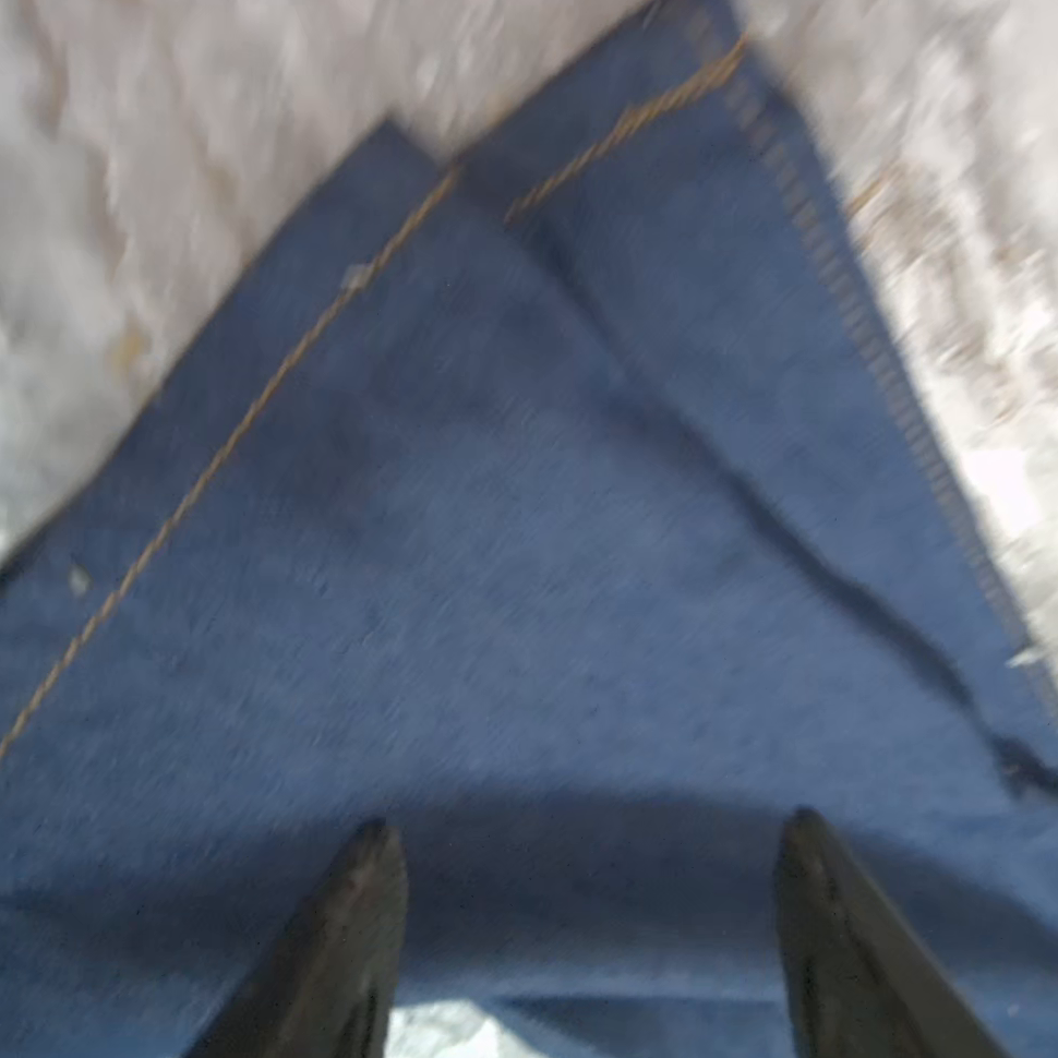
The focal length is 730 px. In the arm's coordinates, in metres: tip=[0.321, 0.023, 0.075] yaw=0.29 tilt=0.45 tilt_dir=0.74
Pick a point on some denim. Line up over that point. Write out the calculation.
Denim: pixel (517, 540)
Going straight down, the gripper lands at: (474, 622)
Gap right in the image: about 0.010 m
Gap up in the image: about 0.015 m
Image right, in the arm's axes = (cos(yaw), sin(yaw)) = (cos(0.29), sin(0.29)) = (0.958, 0.286)
Image up, in the arm's axes = (-sin(yaw), cos(yaw)) = (-0.286, 0.958)
Move = gap right * image right + gap up * image up = 0.010 * (0.958, 0.286) + 0.015 * (-0.286, 0.958) = (0.005, 0.017) m
Target = tip + move = (0.321, 0.023) + (0.005, 0.017) = (0.326, 0.040) m
Distance to move = sqrt(0.005^2 + 0.017^2) = 0.018 m
Lined up before the move (within 0.02 m)? 0.018 < 0.02, so yes
